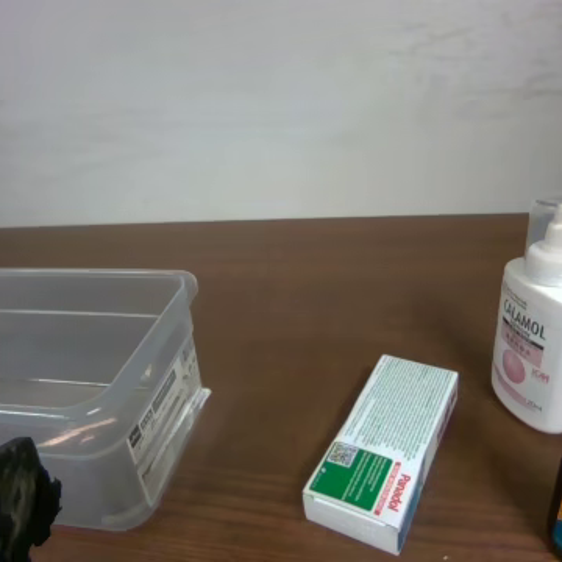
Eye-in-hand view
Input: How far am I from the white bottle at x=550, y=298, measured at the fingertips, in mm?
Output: My estimate: 223 mm.
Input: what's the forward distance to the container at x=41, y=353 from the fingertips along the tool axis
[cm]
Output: Roughly 25.8 cm.
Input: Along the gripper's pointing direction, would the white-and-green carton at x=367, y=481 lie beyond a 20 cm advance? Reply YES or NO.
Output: NO
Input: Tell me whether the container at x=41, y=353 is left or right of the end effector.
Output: The container at x=41, y=353? left.
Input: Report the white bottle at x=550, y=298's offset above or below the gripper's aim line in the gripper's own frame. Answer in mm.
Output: It's 49 mm down in the gripper's frame.
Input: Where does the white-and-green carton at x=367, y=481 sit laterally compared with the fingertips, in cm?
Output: 4.2 cm to the right, roughly.
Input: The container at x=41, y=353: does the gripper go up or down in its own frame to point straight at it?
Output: It's down.
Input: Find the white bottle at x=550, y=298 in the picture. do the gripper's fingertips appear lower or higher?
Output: In the picture, the gripper's fingertips appear lower than the white bottle at x=550, y=298.
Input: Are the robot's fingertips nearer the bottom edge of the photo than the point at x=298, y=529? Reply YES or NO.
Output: NO.
